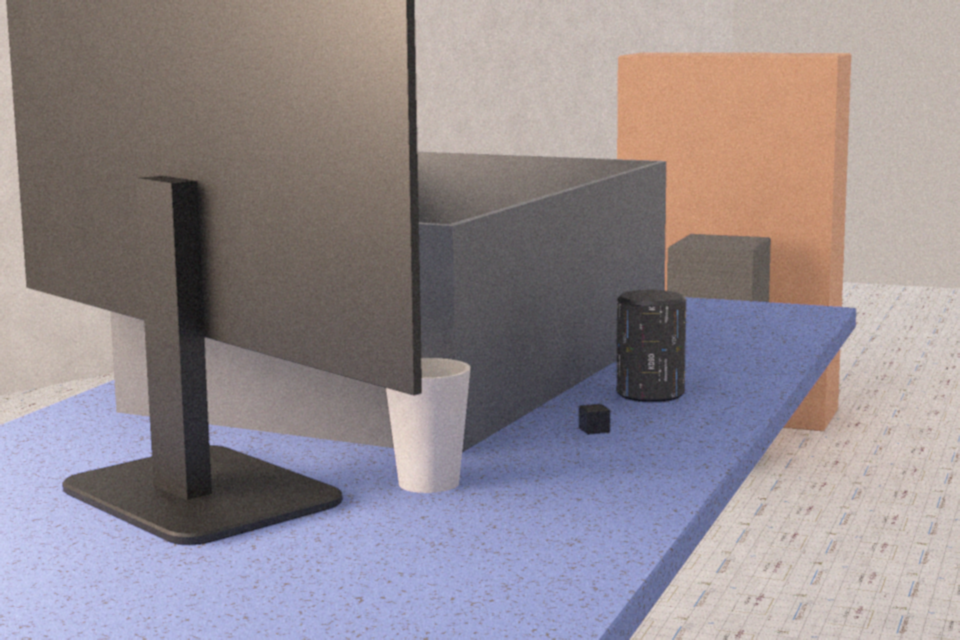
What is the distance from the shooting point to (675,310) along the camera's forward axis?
65.21 inches

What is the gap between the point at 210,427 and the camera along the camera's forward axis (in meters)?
1.596

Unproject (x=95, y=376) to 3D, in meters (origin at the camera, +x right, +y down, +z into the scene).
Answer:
(-1.143, 0.168, 4.675)

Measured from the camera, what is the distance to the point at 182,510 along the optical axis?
4.294 feet

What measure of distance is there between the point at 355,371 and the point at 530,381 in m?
0.483

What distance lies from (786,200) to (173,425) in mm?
2816

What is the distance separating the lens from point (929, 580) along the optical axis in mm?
2997

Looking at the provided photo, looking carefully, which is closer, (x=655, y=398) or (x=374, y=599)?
(x=374, y=599)

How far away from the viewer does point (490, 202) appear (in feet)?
6.824

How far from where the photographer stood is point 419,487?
1.380 m

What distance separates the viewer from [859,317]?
17.701 ft

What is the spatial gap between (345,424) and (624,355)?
32.4 centimetres

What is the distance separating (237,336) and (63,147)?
0.310 metres

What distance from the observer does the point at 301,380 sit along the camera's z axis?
1547 mm

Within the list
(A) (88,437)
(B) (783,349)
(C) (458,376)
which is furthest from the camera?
(B) (783,349)

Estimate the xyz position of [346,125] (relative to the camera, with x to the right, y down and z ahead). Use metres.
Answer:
(-0.097, -0.141, 1.140)

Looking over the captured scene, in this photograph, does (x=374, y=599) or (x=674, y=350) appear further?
(x=674, y=350)

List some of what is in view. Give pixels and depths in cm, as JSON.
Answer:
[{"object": "cup", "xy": [431, 427], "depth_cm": 136.1}, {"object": "can", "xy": [651, 345], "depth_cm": 165.7}]
